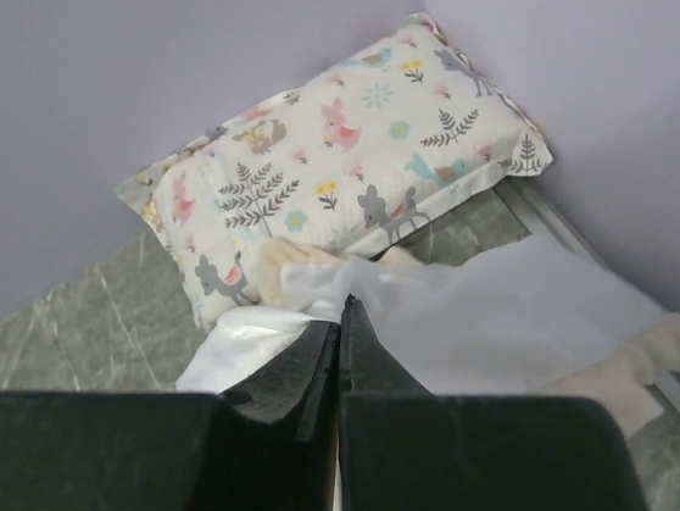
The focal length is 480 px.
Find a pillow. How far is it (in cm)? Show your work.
Pixel: (352, 157)
Opposite edges: (177, 264), (491, 85)
Apparent size = sqrt((491 - 177)^2 + (264 - 85)^2) = 361 px
Actual size: about 45.6 cm
Depth = focal length * actual size / apparent size = 480 * 45.6 / 361 = 60.6 cm
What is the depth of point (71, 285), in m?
0.756
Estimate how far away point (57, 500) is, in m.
0.030
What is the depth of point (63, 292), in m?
0.755
